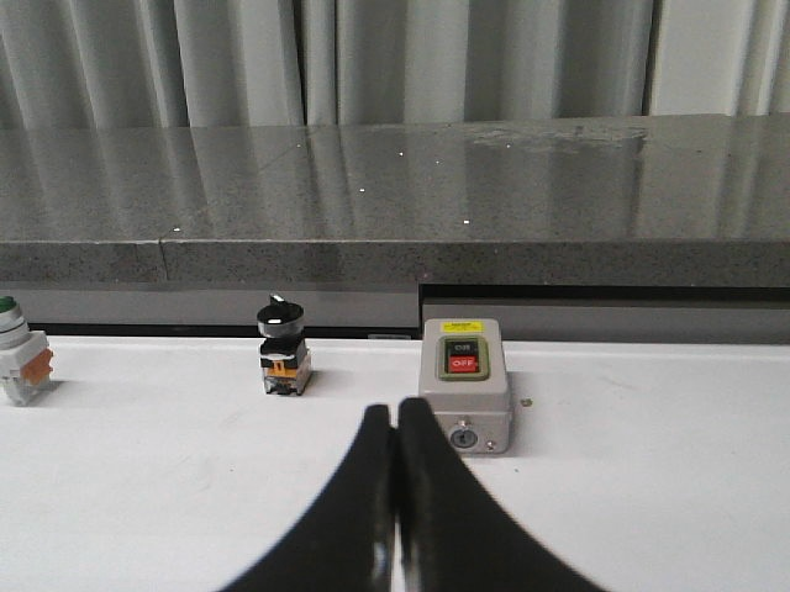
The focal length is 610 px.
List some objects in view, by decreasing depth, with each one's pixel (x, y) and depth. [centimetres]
1. black push button switch: [468, 347], 42.1 cm
2. gray push button box: [463, 378], 38.8 cm

